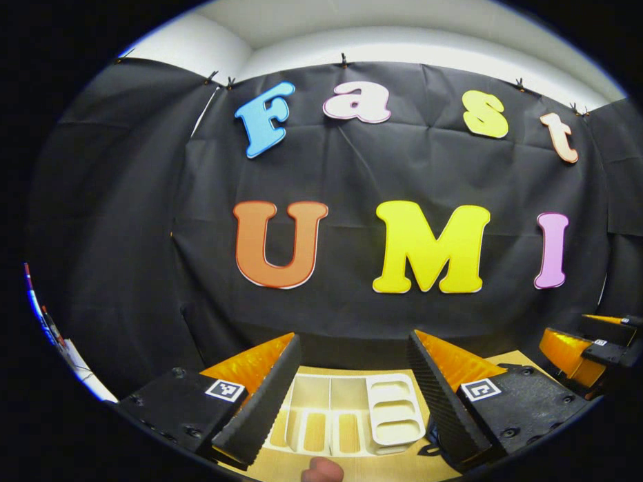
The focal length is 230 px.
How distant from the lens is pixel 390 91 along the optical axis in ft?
1.843

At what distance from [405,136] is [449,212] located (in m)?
0.297

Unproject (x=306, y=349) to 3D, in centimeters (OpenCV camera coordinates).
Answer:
(-6.4, 40.5, 64.7)

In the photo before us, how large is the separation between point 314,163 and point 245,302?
55.0cm

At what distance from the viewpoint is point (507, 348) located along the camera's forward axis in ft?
1.642

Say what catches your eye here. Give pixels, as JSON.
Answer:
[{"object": "black cloth wall", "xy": [126, 221]}, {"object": "pale wooden table", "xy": [361, 469]}, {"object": "white plastic bookshelf", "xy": [351, 417]}]

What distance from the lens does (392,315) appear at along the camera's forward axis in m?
0.588

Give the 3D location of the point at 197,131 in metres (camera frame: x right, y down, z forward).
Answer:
(-0.527, -0.493, 0.676)

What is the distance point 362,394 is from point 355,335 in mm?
245

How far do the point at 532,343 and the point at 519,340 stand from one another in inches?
4.84

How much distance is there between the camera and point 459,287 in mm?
533

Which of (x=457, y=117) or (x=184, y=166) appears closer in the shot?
(x=457, y=117)

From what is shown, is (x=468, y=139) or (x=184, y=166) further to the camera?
(x=184, y=166)

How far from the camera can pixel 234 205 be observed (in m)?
0.670

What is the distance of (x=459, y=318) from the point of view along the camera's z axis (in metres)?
0.532

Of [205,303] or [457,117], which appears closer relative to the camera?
[457,117]

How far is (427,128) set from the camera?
54.0 cm

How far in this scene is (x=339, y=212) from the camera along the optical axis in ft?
2.014
